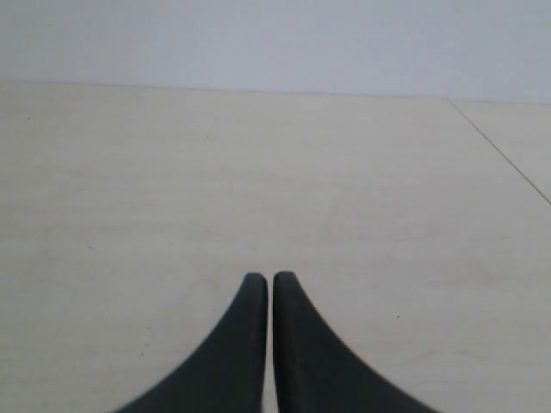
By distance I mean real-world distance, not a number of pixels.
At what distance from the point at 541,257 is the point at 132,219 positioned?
39.0cm

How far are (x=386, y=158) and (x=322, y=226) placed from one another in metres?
0.172

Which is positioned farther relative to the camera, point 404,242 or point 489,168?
point 489,168

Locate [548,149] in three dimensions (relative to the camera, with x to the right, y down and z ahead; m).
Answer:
(0.385, -0.056, 0.601)

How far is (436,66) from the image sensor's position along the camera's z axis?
675 millimetres

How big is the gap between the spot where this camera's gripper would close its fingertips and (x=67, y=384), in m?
0.215

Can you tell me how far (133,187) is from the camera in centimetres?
44.1

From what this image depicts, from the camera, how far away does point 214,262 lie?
0.364 meters

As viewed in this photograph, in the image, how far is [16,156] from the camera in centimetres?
46.7

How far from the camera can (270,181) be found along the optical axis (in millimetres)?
472

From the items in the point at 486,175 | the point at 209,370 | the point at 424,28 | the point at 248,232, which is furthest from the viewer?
the point at 424,28

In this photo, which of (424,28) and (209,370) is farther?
(424,28)

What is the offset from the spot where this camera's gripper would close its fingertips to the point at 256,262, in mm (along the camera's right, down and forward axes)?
(-15, 32, 248)

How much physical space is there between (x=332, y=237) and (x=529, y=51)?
1.660 ft

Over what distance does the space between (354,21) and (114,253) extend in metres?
0.465

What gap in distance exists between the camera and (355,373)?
0.071m

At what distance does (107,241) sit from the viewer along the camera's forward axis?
0.373 m

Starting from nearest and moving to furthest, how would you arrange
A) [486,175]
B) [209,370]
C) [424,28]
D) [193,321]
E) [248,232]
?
[209,370]
[193,321]
[248,232]
[486,175]
[424,28]

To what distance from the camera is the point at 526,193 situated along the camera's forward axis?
498mm

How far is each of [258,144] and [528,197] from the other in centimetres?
32.2

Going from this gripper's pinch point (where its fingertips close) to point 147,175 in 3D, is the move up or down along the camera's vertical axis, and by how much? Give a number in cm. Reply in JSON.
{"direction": "up", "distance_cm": 4.7}

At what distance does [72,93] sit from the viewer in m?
0.611

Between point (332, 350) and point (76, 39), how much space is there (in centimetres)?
63.9

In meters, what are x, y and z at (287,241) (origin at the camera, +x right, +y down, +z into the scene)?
(0.012, 0.049, 0.394)

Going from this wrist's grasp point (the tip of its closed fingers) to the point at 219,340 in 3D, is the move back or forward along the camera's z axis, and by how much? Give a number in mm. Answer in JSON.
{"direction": "back", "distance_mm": 38}

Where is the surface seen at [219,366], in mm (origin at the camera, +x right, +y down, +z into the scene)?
(-9, 30, 73)

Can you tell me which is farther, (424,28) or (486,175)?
(424,28)
